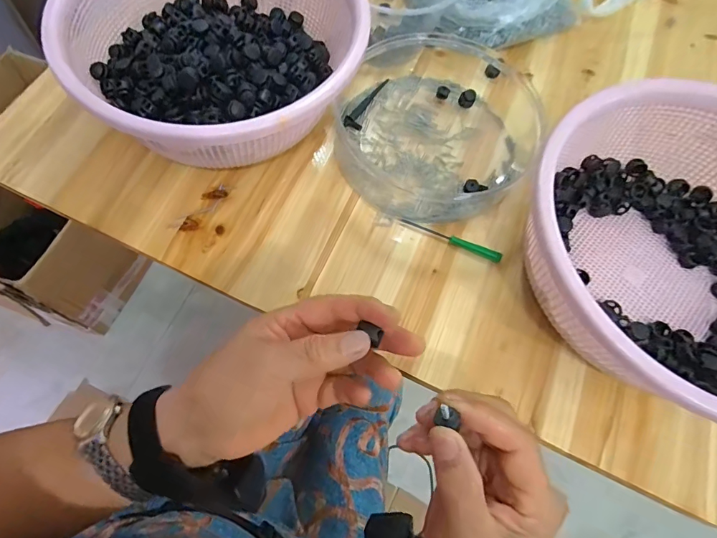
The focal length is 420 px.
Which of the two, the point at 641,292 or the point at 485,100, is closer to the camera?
the point at 641,292

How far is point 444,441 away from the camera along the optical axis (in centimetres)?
22.0

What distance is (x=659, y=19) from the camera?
0.574 metres

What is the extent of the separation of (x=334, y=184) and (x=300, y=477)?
408 millimetres

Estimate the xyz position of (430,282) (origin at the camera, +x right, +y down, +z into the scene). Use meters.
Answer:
(0.065, 0.012, 0.393)

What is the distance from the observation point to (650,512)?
1076mm

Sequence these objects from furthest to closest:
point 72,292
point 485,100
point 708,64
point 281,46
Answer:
point 72,292 → point 708,64 → point 485,100 → point 281,46

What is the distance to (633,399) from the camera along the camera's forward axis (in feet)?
1.243

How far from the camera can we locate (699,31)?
22.53 inches

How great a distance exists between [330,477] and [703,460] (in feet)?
1.239

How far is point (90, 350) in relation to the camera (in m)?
1.065

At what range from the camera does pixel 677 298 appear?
0.414m

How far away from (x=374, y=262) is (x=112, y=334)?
0.994m

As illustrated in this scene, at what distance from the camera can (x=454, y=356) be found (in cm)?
37.0

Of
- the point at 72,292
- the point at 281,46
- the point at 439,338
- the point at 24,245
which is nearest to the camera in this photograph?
the point at 439,338

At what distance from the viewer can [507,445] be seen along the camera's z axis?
224mm

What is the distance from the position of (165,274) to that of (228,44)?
871 mm

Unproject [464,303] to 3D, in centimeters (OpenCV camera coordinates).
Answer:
(9.4, 3.2, 39.0)

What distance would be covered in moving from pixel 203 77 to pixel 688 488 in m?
0.530

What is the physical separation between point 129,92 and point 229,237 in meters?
0.166

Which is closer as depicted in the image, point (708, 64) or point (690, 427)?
point (690, 427)

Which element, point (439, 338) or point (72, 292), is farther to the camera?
point (72, 292)

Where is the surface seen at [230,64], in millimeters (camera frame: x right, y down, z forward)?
(-118, -187, 371)
